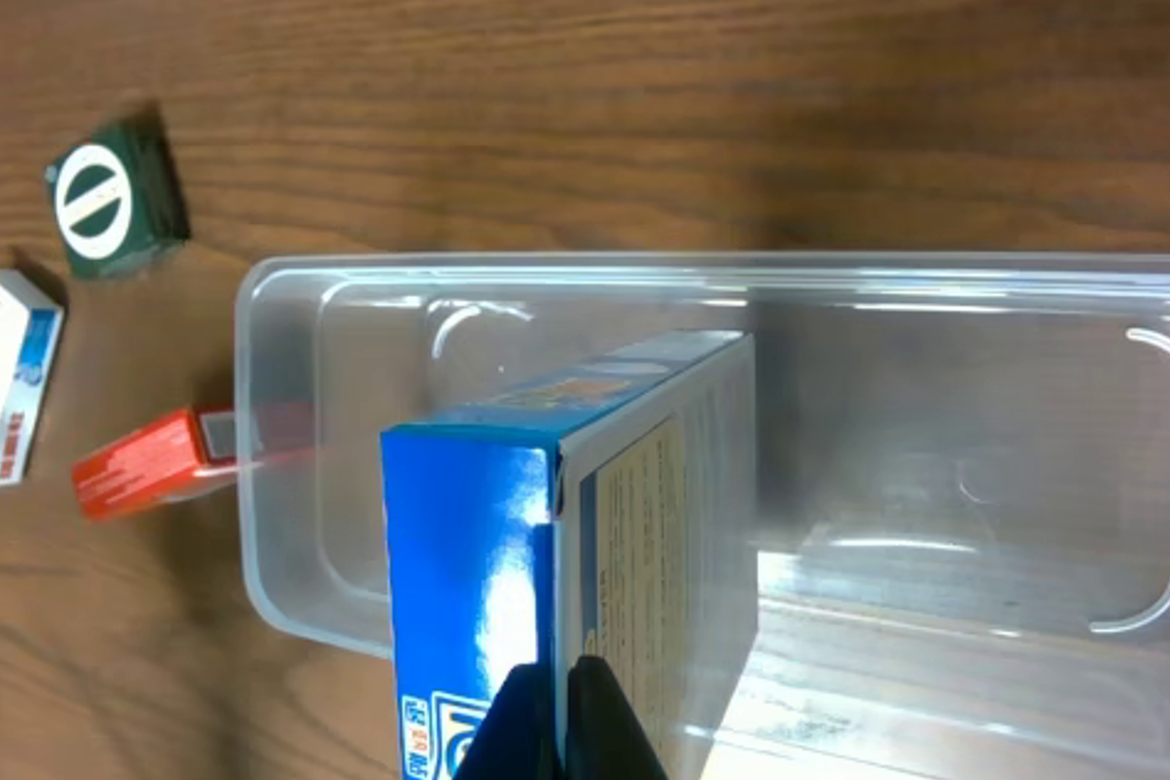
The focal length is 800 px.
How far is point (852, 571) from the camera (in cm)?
29.6
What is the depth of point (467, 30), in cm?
33.2
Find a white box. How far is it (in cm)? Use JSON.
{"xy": [13, 317], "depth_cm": 44.2}
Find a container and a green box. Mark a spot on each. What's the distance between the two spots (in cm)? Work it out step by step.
Container: pixel (1055, 628), depth ≈ 27.0 cm
Green box: pixel (117, 211), depth ≈ 39.6 cm
Difference in the image plane ≈ 42.7 cm
Depth difference = 39.6 - 27.0 = 12.6 cm
Straight-line distance = √(difference in the image plane² + depth difference²) = √(42.7² + 12.6²) = 44.5 cm
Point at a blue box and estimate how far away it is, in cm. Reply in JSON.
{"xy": [573, 485], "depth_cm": 9.6}
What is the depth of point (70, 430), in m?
0.471
